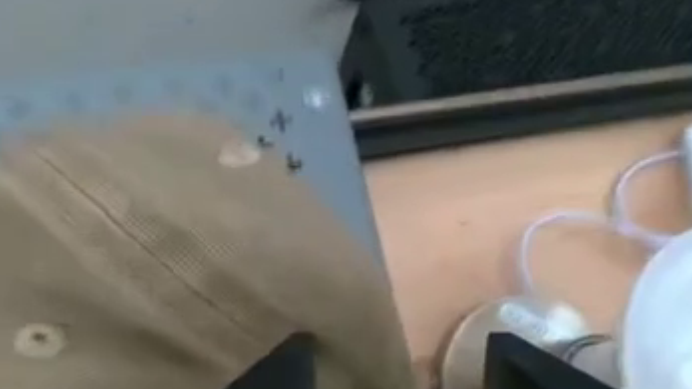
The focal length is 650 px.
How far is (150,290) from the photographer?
0.137 m

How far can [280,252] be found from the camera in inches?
5.40

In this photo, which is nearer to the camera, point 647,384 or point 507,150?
point 647,384

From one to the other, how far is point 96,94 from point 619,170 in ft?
1.028

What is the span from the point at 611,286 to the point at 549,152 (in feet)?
0.286

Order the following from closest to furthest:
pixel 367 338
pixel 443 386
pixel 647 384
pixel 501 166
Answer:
pixel 367 338 → pixel 647 384 → pixel 443 386 → pixel 501 166

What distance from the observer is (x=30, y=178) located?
13.8 centimetres

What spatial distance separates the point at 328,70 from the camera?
8.93 inches

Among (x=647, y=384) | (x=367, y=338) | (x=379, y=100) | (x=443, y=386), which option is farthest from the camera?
(x=379, y=100)

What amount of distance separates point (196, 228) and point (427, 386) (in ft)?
0.765

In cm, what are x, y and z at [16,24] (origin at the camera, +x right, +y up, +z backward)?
(-63.1, 32.3, -124.9)

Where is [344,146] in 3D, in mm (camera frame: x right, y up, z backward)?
(-1, 16, -220)

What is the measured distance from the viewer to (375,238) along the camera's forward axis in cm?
21.3

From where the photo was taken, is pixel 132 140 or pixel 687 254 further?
pixel 687 254

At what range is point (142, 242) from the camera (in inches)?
5.34

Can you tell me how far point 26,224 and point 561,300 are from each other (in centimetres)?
30.3

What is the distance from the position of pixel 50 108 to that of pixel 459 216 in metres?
0.234

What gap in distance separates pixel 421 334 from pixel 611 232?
0.135m

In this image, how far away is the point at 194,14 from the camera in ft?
4.355

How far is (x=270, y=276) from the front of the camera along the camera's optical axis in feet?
0.445

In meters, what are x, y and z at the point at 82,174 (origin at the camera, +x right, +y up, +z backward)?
(-0.057, 0.004, -0.138)

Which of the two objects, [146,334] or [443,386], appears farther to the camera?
[443,386]

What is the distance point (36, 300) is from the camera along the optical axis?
0.140 metres
